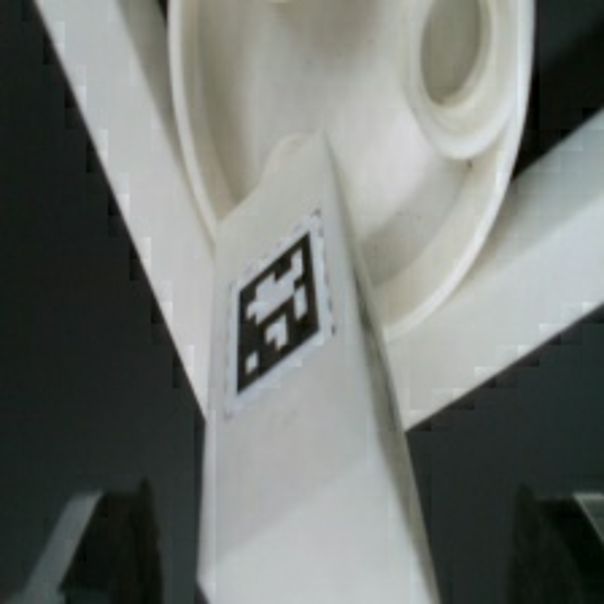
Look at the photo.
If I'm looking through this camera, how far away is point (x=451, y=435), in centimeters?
18.4 centimeters
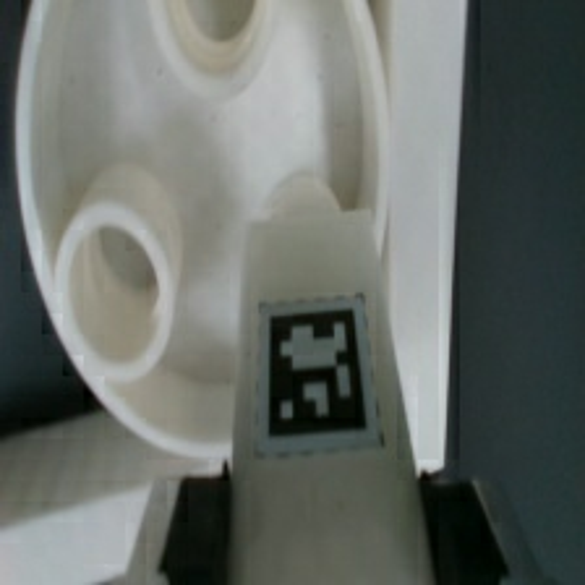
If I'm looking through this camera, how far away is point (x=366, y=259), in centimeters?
9.2 centimeters
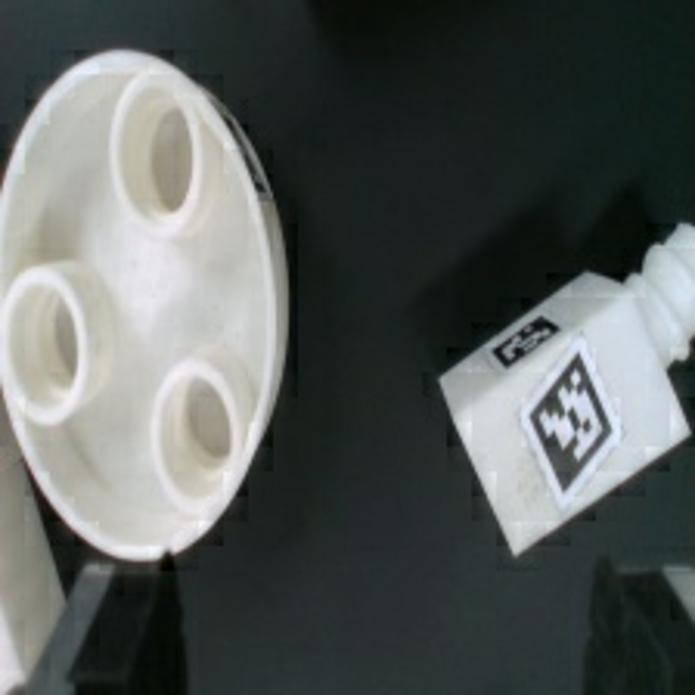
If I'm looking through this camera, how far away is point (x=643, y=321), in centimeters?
16.2 centimeters
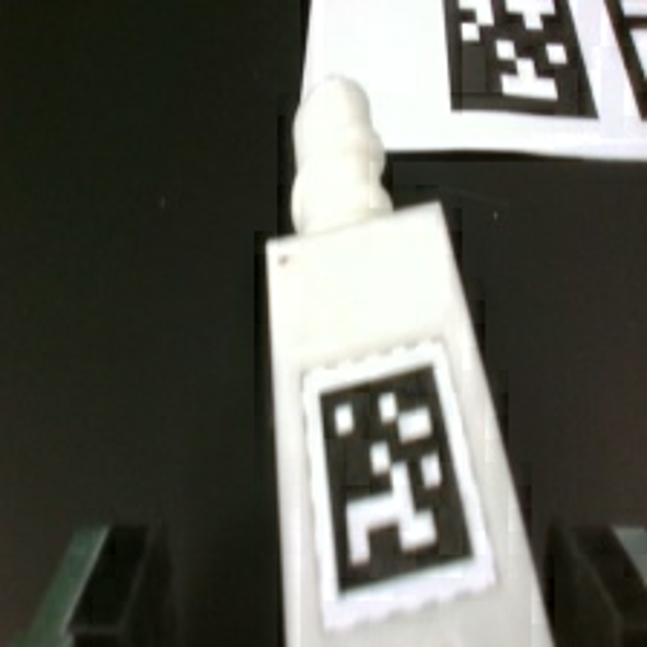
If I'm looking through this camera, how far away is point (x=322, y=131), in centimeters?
11.3 centimeters
